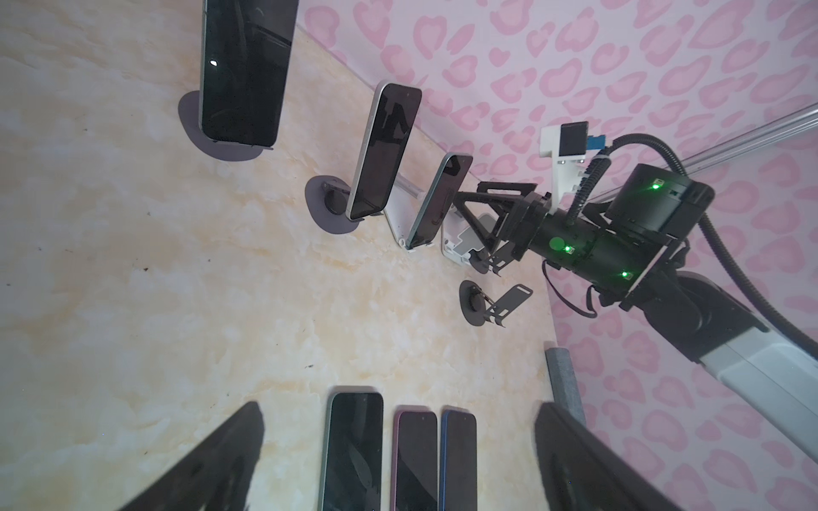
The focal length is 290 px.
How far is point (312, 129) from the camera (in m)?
0.415
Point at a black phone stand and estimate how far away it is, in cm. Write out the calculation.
Location: (325, 190)
Opposite edges: (319, 175), (344, 233)
Size in the image = √((344 - 319)² + (233 - 175)²) = 63 px
Physical size ≈ 8.3 cm
Distance from the camera = focal length × physical size / size in the image = 290 × 8.3 / 63 = 38.2 cm
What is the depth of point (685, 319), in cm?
25.5
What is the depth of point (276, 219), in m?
0.335
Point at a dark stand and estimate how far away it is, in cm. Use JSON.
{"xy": [473, 302], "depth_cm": 54.2}
